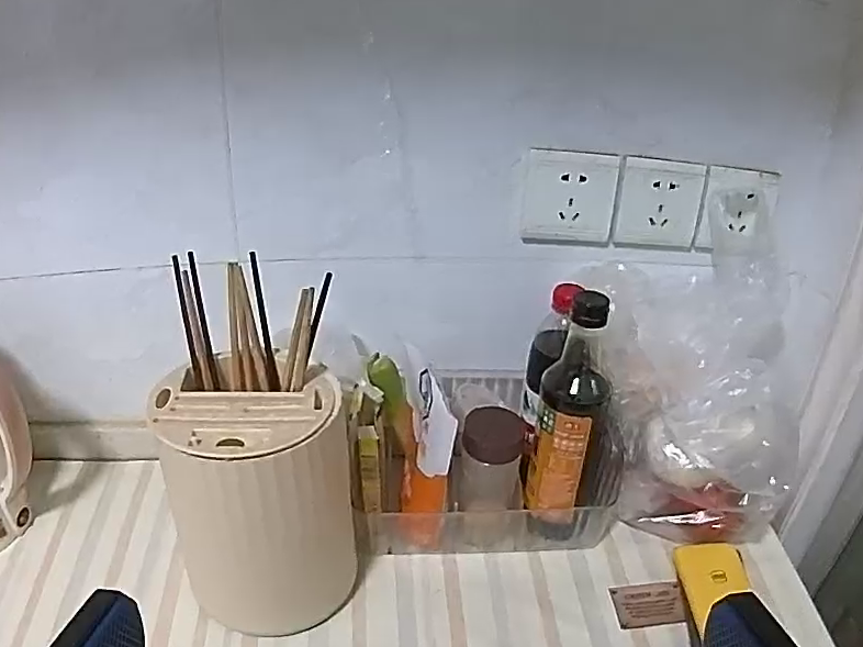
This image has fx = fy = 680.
(1) How wide is the cream holder from the gripper's point of view in centimetres? Return JSON.
Solution: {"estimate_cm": 14.1}
(2) Quick one: depth of the cream holder in centimetres? Return JSON.
Solution: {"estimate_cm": 45.4}
